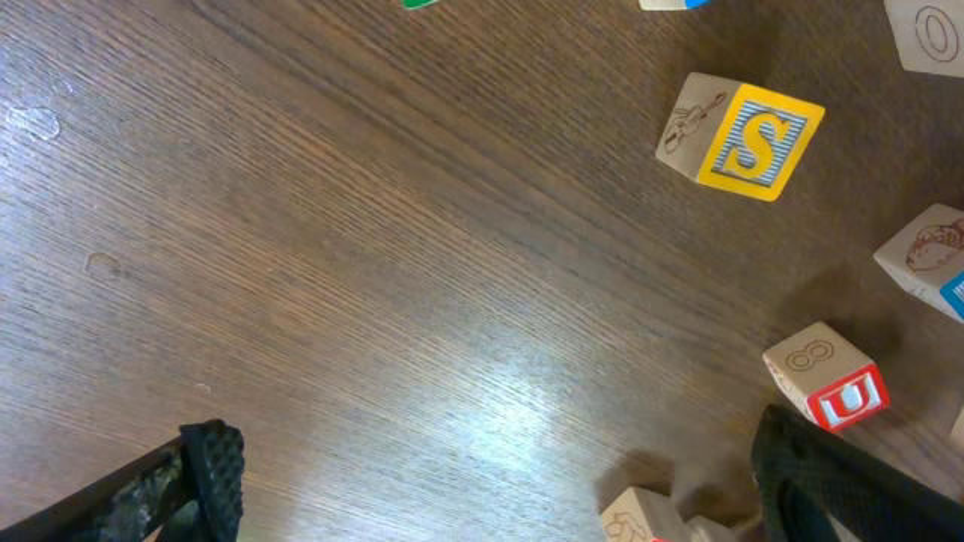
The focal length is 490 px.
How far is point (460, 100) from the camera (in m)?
0.160
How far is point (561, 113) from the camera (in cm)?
16.6
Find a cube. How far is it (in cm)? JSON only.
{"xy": [741, 128], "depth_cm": 14.3}
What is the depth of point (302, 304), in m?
0.191
